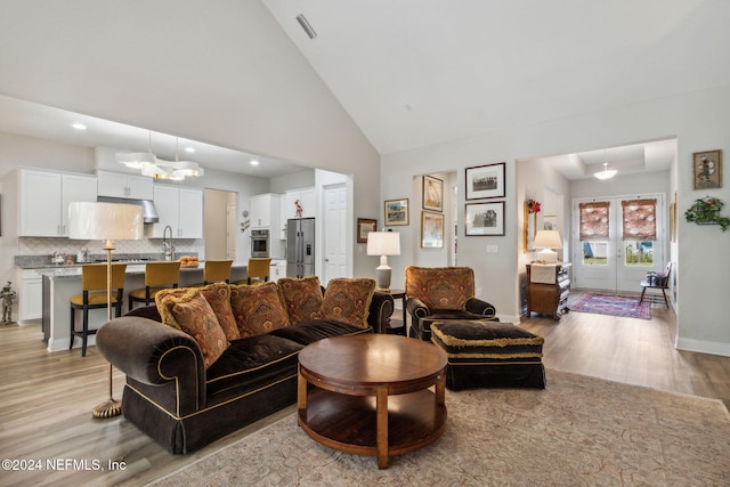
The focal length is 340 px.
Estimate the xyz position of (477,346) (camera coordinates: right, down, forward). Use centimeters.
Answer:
(89, 81, 271)

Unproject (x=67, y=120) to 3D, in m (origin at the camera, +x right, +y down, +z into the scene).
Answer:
(-4.05, -1.68, 4.67)

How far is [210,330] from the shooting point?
7.38ft

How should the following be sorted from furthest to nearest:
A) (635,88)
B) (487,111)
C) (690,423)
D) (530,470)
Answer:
(487,111) > (635,88) > (690,423) > (530,470)

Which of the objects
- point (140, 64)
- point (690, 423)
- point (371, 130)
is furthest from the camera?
point (371, 130)

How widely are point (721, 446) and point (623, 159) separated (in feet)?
22.2

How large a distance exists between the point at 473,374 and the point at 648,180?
8195 millimetres

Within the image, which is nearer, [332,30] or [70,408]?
[70,408]

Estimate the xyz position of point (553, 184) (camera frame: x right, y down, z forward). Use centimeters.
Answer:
(407, -128, 738)

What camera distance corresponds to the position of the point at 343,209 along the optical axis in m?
6.25

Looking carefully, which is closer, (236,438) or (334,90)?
(236,438)

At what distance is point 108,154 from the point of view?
594 cm

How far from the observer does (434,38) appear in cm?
401

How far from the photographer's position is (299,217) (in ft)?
24.0

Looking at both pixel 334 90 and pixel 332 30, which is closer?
pixel 332 30

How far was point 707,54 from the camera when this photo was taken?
3.39 m

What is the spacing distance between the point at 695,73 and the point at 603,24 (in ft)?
3.88

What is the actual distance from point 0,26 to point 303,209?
503cm

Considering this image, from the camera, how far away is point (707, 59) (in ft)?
11.3

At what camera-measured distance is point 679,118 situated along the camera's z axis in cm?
379

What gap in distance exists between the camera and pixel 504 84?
430cm

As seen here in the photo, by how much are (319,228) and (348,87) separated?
100 inches

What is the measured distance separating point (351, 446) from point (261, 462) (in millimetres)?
501
